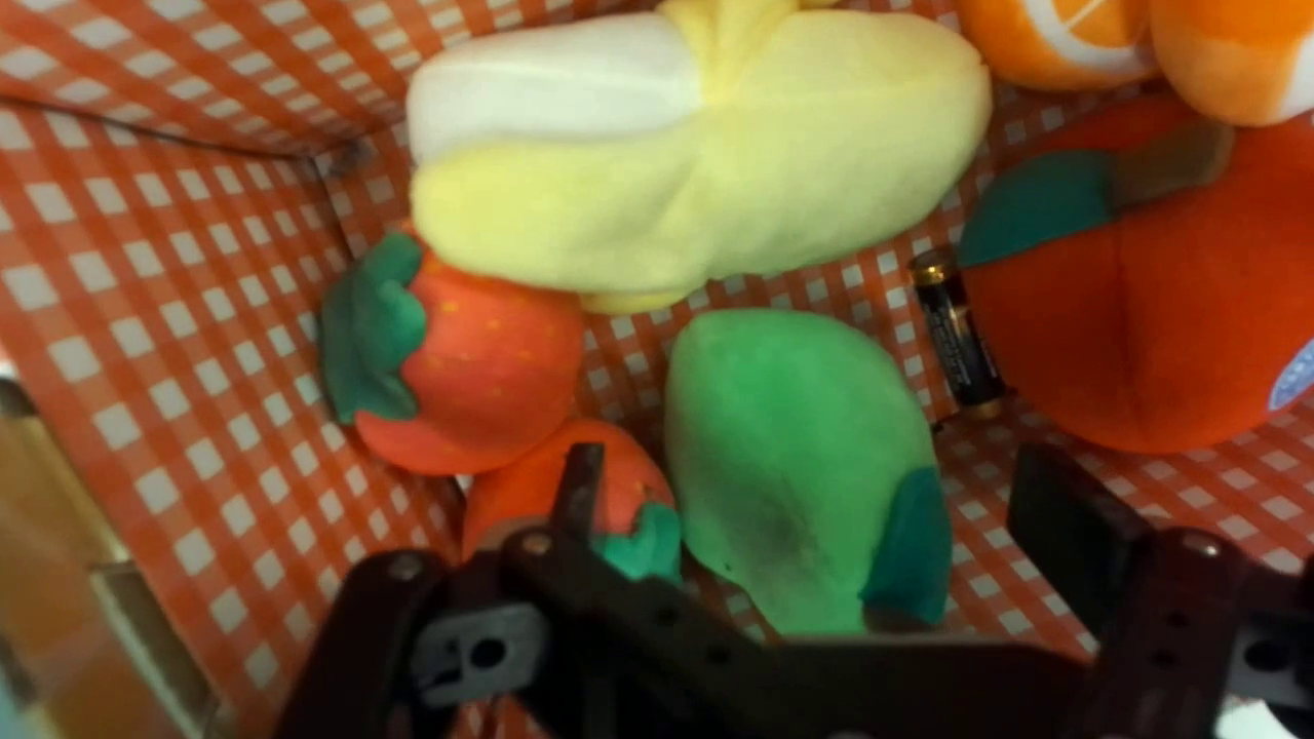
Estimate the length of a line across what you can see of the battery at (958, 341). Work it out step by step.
Physical size ≈ 4.7 cm
Edge pixels: (925, 252), (985, 411)
Size in pixels = sqrt((985 - 925)^2 + (411 - 252)^2) = 170 px
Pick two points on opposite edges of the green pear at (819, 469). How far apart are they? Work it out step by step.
Physical size ≈ 5.6 cm
Edge pixels: (671, 483), (936, 459)
Size in pixels = sqrt((936 - 671)^2 + (483 - 459)^2) = 266 px
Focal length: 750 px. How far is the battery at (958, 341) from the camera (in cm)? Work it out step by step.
Depth = focal length * physical size / size in pixels = 750 * 4.7 / 170 = 20.7 cm
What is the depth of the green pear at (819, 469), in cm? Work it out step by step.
Depth = focal length * physical size / size in pixels = 750 * 5.6 / 266 = 15.8 cm
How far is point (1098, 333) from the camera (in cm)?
14.7
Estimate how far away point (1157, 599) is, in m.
0.095
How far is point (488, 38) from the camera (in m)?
0.137
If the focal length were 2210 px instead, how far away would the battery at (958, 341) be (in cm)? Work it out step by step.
Depth = focal length * physical size / size in pixels = 2210 * 4.7 / 170 = 61.1 cm
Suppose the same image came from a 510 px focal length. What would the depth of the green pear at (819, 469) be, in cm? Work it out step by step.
Depth = focal length * physical size / size in pixels = 510 * 5.6 / 266 = 10.7 cm
